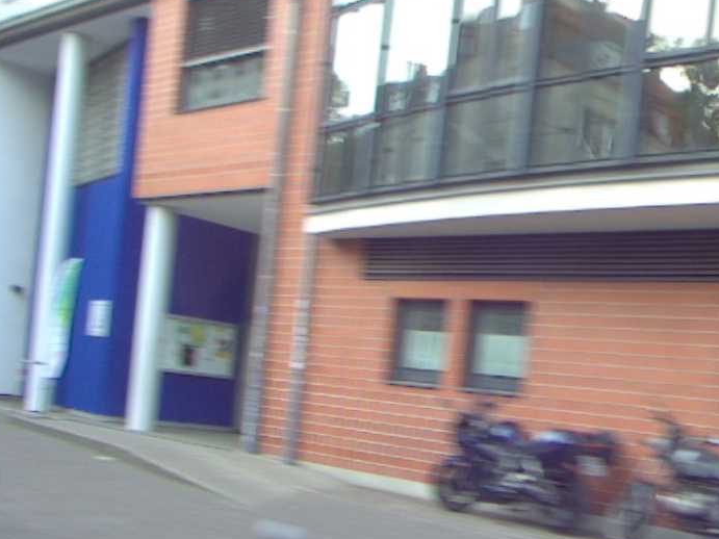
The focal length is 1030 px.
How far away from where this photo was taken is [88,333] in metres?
19.7

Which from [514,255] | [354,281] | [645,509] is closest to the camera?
[645,509]

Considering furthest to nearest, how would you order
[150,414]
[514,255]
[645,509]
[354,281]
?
[150,414] > [354,281] > [514,255] > [645,509]

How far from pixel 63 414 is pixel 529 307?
11789 millimetres

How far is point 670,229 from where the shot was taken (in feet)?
33.2

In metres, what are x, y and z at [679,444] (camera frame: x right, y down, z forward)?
(2.91, 1.51, 8.99)

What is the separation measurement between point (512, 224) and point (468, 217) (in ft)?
1.58

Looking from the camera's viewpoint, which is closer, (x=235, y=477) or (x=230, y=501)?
(x=230, y=501)

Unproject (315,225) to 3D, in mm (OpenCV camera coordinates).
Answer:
(-529, -528, 13761)

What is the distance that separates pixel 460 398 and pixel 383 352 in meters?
1.46

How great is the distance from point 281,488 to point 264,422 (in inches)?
106

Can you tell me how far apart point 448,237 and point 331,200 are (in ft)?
5.60

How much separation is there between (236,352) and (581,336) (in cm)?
1037

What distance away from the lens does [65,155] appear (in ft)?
68.0

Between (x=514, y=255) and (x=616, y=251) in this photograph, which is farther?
(x=514, y=255)

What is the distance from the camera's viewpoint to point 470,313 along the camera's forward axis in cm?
1214

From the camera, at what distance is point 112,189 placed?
1949 cm

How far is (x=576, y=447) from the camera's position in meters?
9.43

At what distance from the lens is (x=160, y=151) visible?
17580 mm

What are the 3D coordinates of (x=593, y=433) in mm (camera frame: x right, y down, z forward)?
(2427, 1615, 10394)

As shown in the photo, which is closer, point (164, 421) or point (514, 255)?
point (514, 255)

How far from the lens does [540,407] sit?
11.0 m

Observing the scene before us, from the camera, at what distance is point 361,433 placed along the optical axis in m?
13.1
